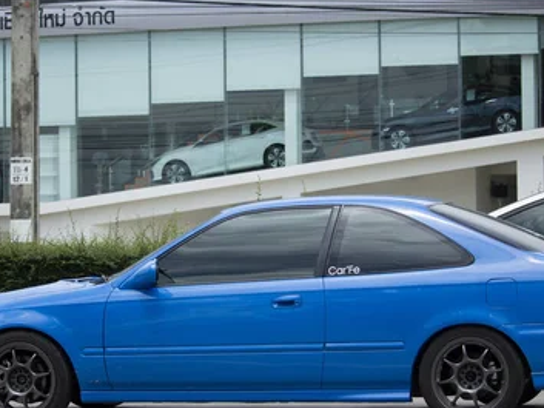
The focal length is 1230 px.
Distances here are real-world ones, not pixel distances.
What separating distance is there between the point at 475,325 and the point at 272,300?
1.33m

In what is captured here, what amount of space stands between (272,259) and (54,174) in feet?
82.2

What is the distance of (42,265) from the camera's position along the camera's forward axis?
1626cm

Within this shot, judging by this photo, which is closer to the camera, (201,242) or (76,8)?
(201,242)

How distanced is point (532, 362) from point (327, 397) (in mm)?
1345

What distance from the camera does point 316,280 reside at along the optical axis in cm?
814

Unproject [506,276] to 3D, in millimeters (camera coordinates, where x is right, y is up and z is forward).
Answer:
(1503, -465, 7905)

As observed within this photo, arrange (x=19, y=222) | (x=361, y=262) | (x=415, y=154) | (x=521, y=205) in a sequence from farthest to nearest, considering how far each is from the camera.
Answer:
(x=415, y=154) > (x=19, y=222) > (x=521, y=205) > (x=361, y=262)

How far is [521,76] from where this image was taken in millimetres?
31188

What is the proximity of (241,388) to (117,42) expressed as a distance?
25.3 meters

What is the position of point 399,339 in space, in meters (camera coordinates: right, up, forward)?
(0.83, -0.88, 7.95)

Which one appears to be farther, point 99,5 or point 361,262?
point 99,5

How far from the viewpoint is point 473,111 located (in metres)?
30.9

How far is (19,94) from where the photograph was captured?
57.9ft

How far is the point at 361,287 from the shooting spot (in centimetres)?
807

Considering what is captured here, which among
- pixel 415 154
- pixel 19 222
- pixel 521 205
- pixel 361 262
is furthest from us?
pixel 415 154

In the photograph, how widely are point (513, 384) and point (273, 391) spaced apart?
1.57 m

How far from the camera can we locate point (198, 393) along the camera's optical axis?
27.1 feet

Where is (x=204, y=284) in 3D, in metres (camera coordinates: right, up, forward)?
(-0.46, -0.54, 8.32)

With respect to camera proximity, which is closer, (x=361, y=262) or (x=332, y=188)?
(x=361, y=262)

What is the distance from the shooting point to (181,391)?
8.28 metres

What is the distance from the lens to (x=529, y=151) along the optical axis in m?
29.8

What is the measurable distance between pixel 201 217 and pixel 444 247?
79.4ft
